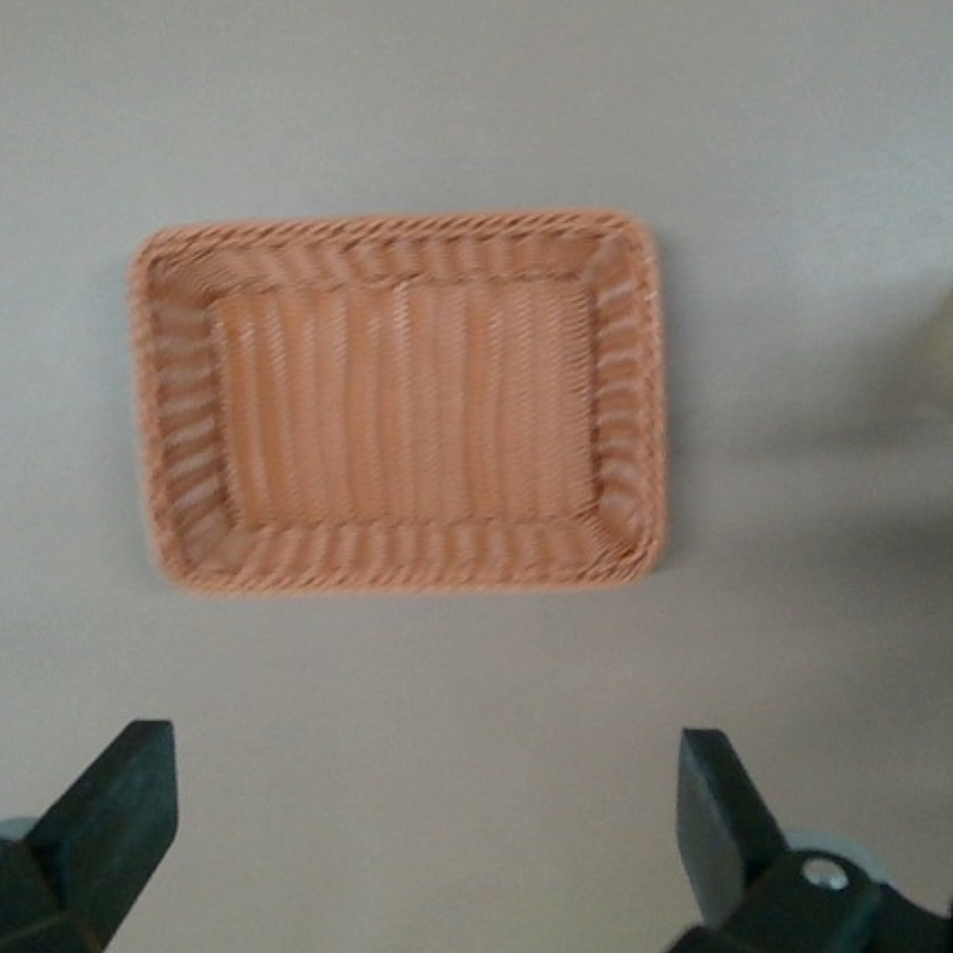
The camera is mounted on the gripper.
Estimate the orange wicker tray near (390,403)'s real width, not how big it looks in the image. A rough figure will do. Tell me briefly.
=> 24 centimeters
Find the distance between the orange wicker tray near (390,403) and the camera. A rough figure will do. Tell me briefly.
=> Around 62 centimeters.
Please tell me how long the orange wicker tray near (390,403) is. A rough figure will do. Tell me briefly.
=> Maybe 34 centimeters.
